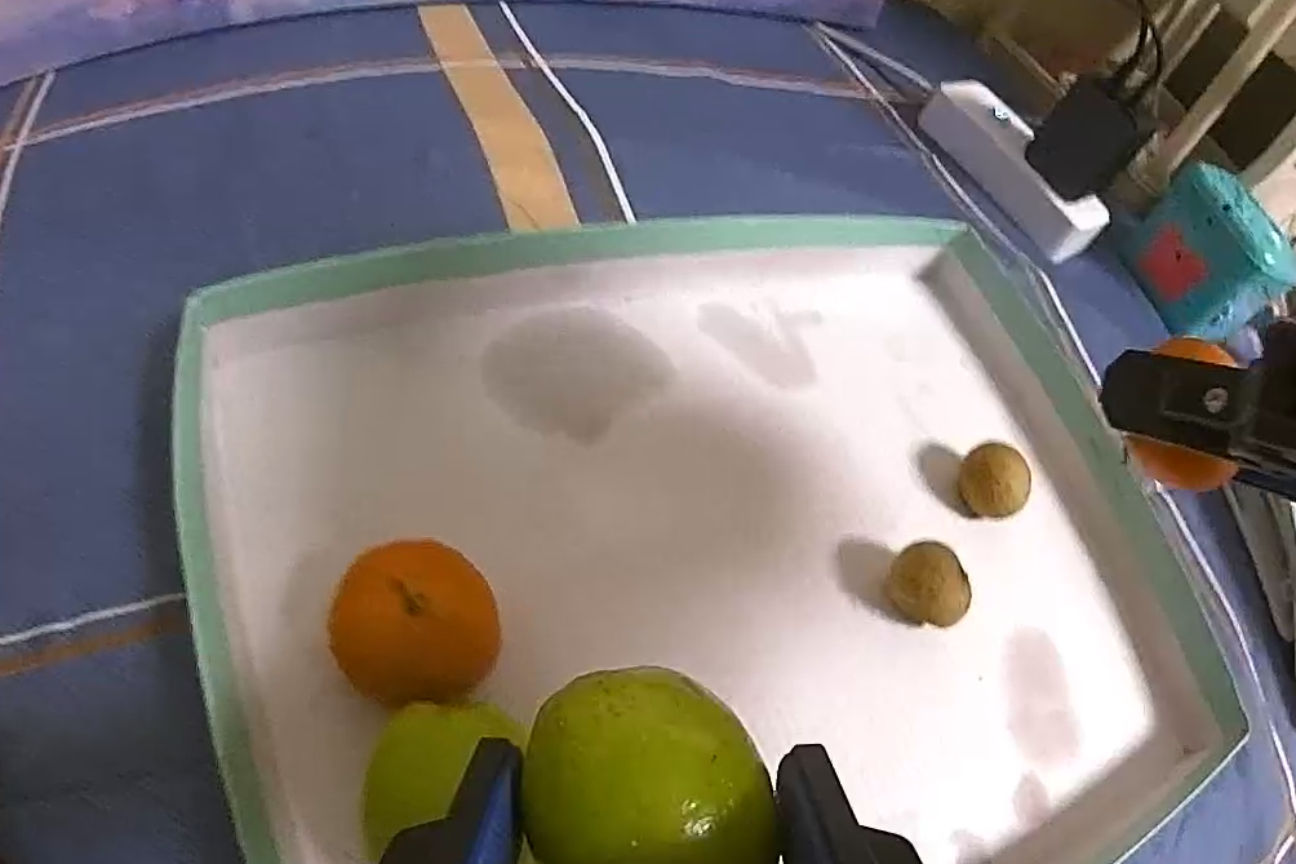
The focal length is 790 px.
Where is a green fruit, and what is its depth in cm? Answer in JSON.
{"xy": [646, 787], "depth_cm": 10.3}
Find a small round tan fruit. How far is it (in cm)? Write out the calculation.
Position in the image: (926, 583)
Endpoints: (923, 622), (937, 542)
Apparent size = √((937 - 923)² + (622 - 542)²) = 81 px
True size ≈ 2.3 cm
Depth = focal length × true size / apparent size = 790 × 2.3 / 81 = 22.4 cm
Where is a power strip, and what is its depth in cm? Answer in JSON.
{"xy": [976, 128], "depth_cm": 35.7}
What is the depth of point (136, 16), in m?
0.254
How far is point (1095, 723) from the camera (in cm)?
23.2
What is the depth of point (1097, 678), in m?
0.241
